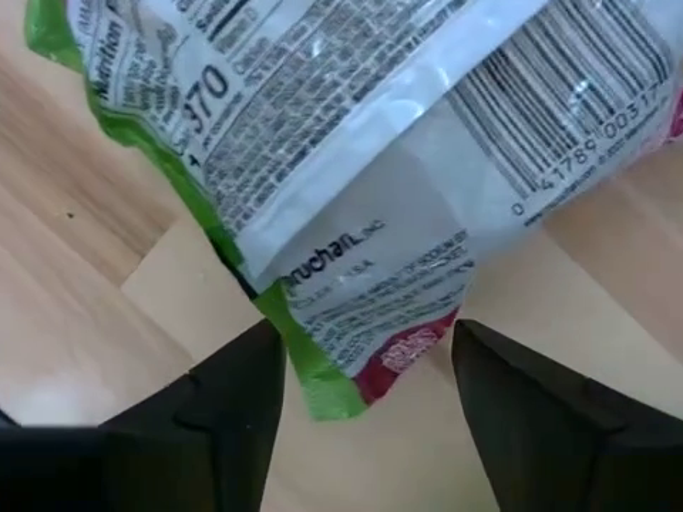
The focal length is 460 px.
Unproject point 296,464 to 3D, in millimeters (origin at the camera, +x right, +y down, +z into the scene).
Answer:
(-13, 59, 130)

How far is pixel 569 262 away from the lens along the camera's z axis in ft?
0.380

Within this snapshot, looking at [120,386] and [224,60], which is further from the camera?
[120,386]

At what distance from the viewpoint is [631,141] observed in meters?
0.076

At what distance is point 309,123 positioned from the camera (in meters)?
0.072

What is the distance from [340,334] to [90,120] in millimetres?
84

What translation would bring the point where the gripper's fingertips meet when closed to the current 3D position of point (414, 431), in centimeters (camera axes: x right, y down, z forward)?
(1.2, 2.9, 1.7)

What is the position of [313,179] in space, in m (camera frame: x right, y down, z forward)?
(-0.004, -0.012, 0.074)

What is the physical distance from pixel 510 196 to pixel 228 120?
0.155 feet

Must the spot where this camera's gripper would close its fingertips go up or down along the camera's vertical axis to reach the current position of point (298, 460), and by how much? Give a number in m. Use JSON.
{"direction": "down", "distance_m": 0.039}

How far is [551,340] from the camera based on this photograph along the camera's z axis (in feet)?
0.392

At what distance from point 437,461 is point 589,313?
5.7 cm

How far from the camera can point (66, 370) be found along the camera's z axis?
129mm

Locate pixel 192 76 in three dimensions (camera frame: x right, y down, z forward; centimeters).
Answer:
(-2.4, -2.9, 7.4)

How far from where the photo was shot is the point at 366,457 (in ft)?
0.422

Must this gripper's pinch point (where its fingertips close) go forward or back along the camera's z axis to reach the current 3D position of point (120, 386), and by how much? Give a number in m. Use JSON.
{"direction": "forward", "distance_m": 0.019}

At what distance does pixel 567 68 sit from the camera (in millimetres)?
70

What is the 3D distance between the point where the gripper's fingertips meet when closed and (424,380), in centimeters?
2.4

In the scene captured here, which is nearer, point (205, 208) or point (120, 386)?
point (205, 208)

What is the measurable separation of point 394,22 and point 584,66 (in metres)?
0.029

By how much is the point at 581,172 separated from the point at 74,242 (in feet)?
0.394

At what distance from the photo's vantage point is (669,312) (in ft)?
0.383

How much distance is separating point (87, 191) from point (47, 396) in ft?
0.202

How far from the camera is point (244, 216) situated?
0.080 meters

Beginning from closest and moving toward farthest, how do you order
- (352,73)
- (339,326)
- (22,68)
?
(352,73)
(339,326)
(22,68)

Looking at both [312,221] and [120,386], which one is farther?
[120,386]

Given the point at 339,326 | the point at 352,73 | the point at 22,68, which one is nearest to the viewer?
the point at 352,73
